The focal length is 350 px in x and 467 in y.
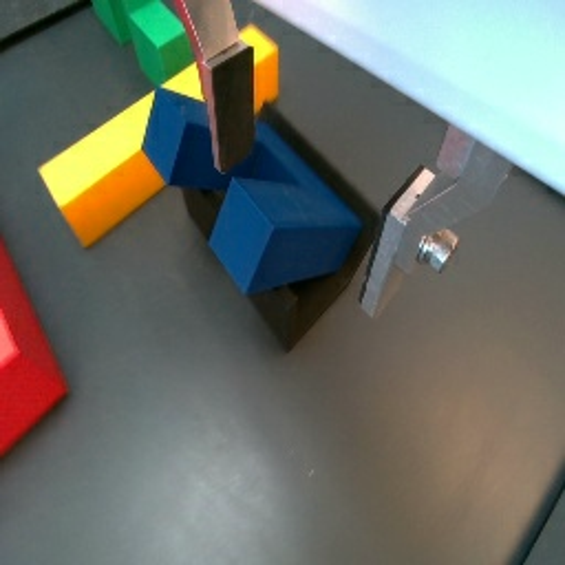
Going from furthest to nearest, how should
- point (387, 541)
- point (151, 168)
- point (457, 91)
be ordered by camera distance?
point (151, 168) → point (387, 541) → point (457, 91)

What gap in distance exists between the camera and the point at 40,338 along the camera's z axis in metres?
0.221

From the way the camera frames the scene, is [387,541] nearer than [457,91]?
No

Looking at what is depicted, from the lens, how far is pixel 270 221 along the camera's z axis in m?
0.153

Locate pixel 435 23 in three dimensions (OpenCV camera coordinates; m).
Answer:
(0.029, -0.035, 0.061)

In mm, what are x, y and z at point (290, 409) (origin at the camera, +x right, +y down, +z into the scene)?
(9, 58, 215)

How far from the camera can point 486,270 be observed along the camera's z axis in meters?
0.251

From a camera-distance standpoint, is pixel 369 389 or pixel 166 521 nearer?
pixel 166 521

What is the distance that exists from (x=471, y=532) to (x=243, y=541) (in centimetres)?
12.4

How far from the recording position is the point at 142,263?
0.257 m

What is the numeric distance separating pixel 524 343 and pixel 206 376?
0.694ft

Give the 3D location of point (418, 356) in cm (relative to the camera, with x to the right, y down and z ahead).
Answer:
(9.4, 3.5, 22.7)

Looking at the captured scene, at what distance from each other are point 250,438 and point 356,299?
101mm

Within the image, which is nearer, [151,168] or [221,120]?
[221,120]

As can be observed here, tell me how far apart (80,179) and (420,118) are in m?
0.286

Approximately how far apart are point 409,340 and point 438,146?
147 mm

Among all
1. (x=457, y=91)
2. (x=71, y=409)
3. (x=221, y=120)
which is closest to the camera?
(x=457, y=91)

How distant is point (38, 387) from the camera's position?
0.197 metres

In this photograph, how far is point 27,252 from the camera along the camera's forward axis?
0.263 m

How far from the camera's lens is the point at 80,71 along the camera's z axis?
13.71 inches

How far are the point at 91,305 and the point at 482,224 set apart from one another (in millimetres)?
296

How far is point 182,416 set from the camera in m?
0.214

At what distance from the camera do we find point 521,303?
9.46 inches
